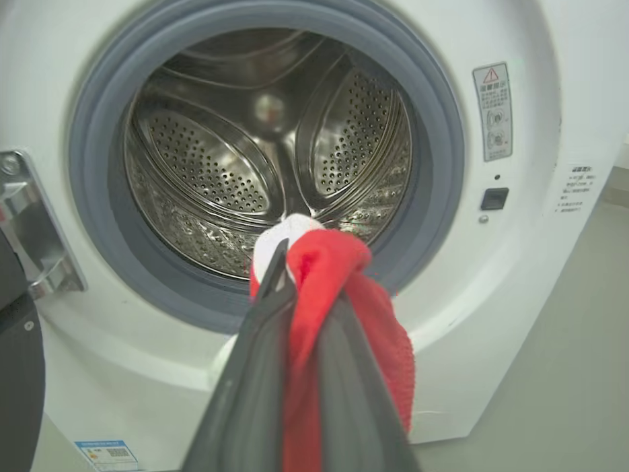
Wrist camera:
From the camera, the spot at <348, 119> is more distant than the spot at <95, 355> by 319 mm.
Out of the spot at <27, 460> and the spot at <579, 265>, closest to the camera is the spot at <27, 460>.
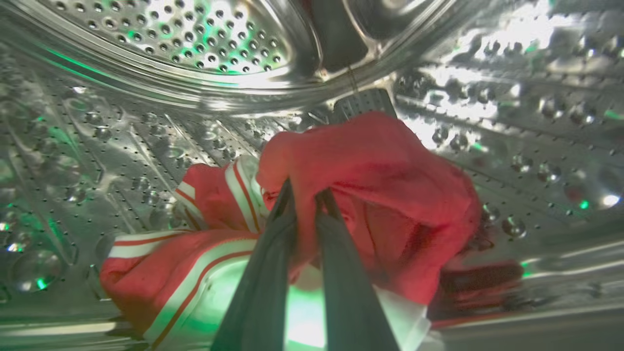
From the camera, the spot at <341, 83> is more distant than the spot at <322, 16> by 53 mm.
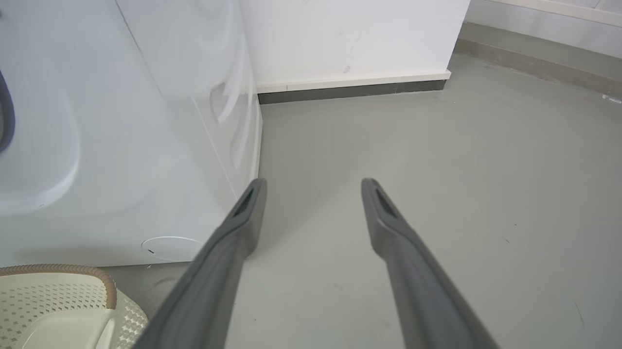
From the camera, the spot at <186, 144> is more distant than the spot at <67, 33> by 91 mm.
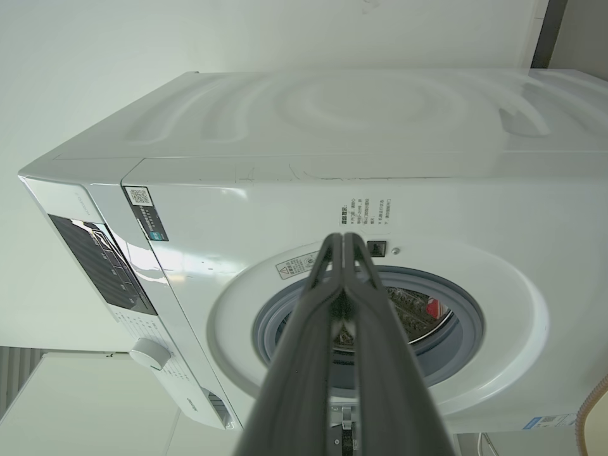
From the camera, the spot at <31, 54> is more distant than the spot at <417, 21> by 140 mm.
